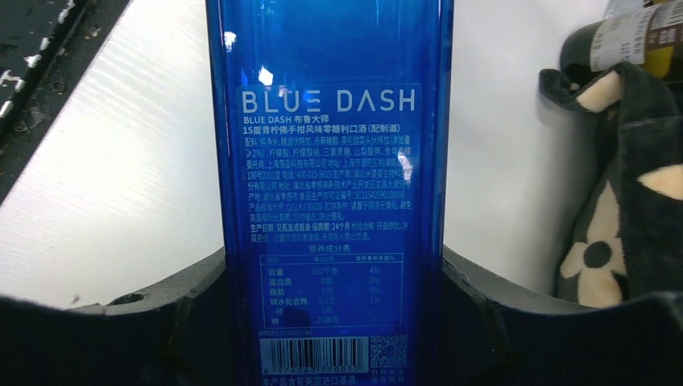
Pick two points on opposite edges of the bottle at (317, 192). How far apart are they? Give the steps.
Physical size ≈ 5.9 cm
Endpoints: (221, 192), (444, 192)
Apparent size = 444 − 221 = 223 px
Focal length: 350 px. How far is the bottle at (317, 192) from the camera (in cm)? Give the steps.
Distance from the camera = focal length × physical size / apparent size = 350 × 5.9 / 223 = 9.3 cm
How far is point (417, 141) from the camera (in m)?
0.089
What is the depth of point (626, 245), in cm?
29.3
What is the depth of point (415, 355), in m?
0.101
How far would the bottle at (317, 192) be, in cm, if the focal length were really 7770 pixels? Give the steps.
Distance from the camera = focal length × physical size / apparent size = 7770 × 5.9 / 223 = 205.6 cm
